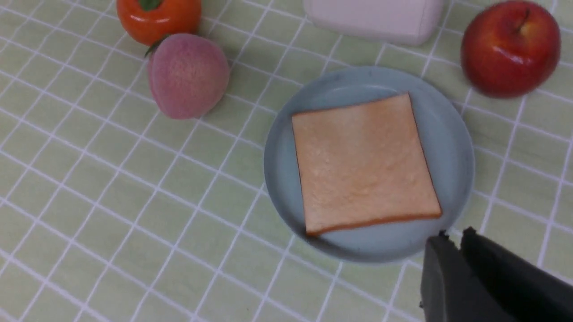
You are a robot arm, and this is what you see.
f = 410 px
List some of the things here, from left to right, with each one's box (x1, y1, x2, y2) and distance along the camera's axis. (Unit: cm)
pink peach: [147, 34, 230, 119]; 37.6 cm
blue-gray plate: [264, 67, 475, 263]; 37.0 cm
bread slice: [292, 93, 442, 236]; 34.7 cm
red apple: [461, 0, 561, 98]; 33.1 cm

